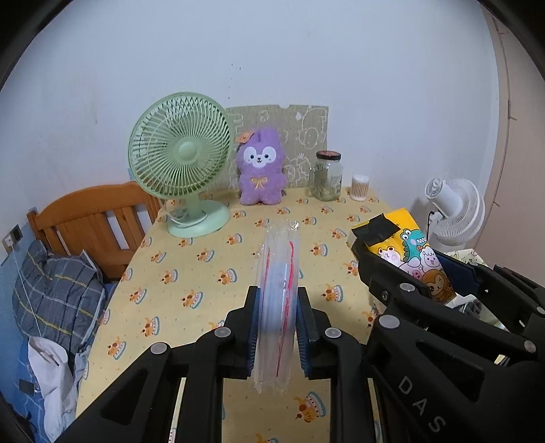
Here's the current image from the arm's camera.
The depth of the surface at (146, 212) exceeds that of the surface at (321, 224) by 160 millimeters.
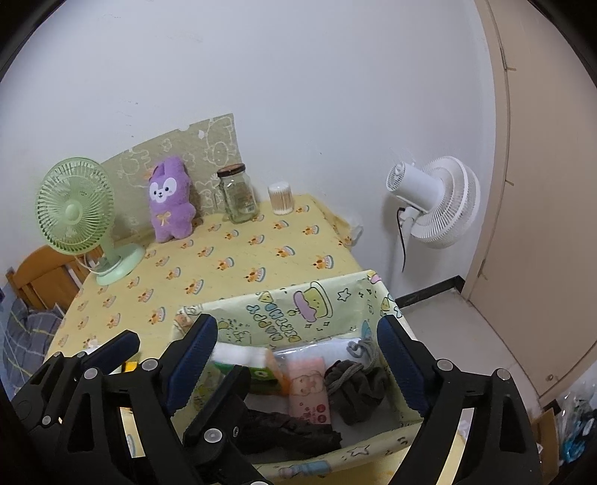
The depth of the surface at (458, 170) exceeds that of the surface at (365, 354) by 252 millimeters.
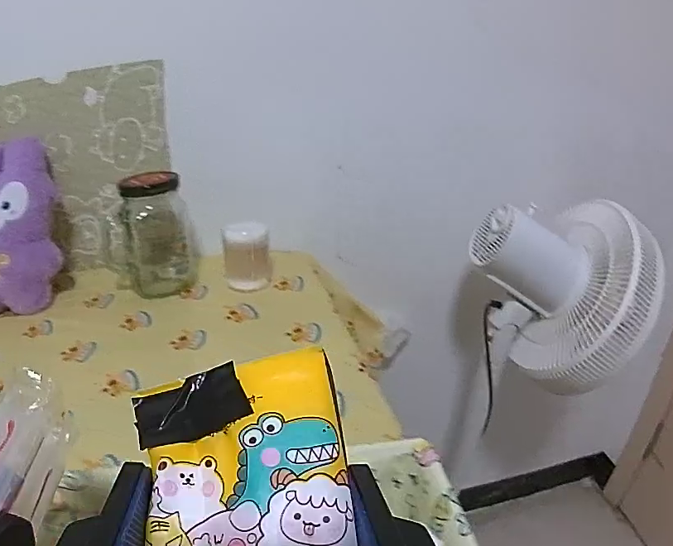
The depth of the surface at (471, 166) exceeds that of the surface at (285, 476) by 653 millimeters.
